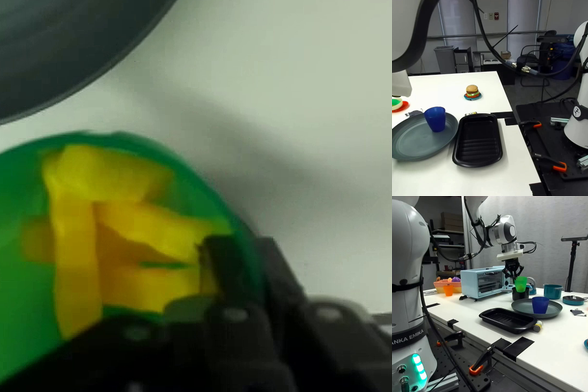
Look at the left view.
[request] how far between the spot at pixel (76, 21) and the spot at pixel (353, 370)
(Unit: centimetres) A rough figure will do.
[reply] 19 centimetres
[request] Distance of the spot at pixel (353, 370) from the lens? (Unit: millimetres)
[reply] 109 millimetres
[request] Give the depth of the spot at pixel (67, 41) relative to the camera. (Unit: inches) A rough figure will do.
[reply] 10 inches
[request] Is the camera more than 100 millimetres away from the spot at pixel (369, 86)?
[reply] yes
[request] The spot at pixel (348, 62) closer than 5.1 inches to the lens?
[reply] no
